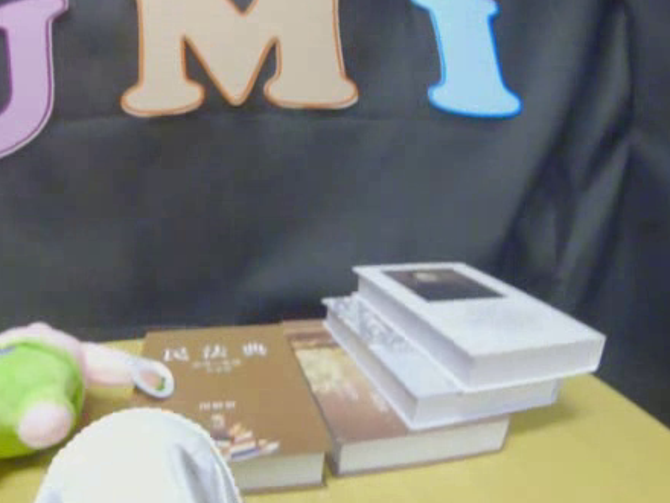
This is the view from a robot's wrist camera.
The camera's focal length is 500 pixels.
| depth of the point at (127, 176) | 26 in |
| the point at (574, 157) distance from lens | 34 in |
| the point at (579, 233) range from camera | 35 in |
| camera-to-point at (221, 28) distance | 25 in |
